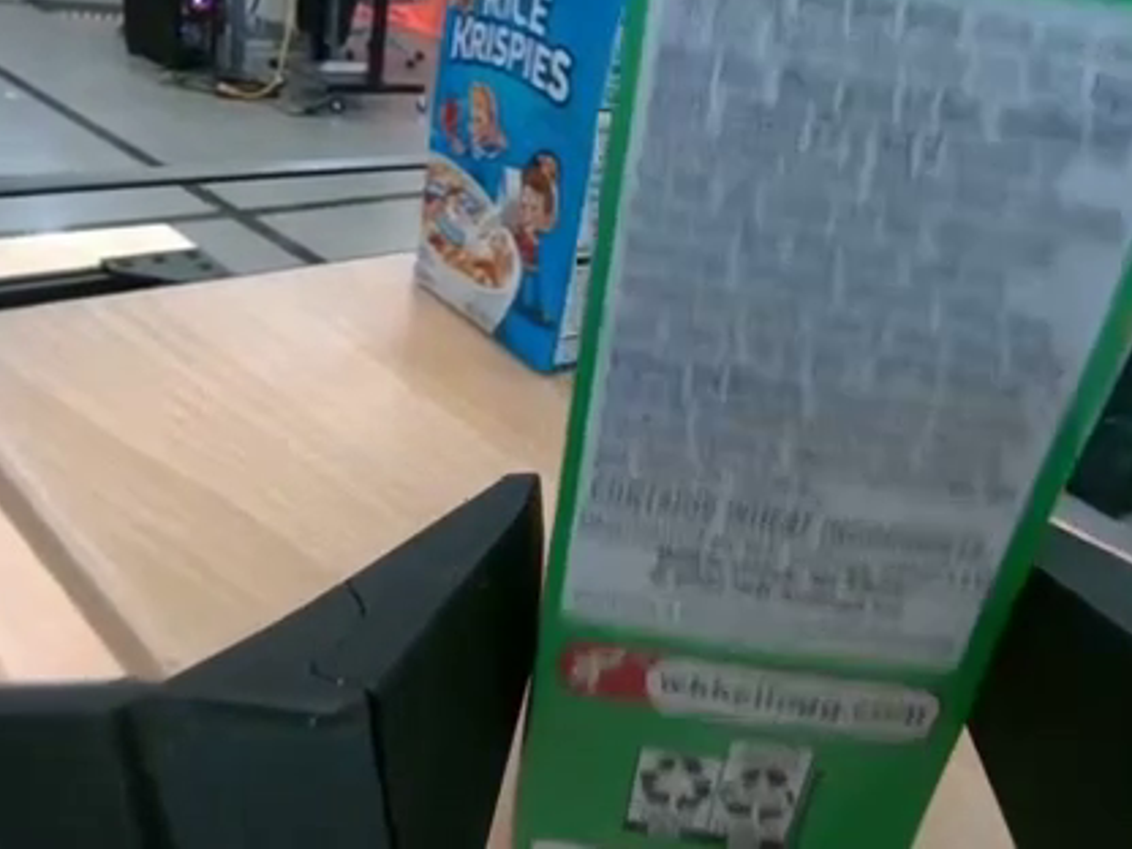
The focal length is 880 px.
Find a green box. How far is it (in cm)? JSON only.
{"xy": [934, 69], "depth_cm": 6.1}
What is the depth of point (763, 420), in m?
0.07
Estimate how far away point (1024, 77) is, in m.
0.06
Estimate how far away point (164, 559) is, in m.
0.16
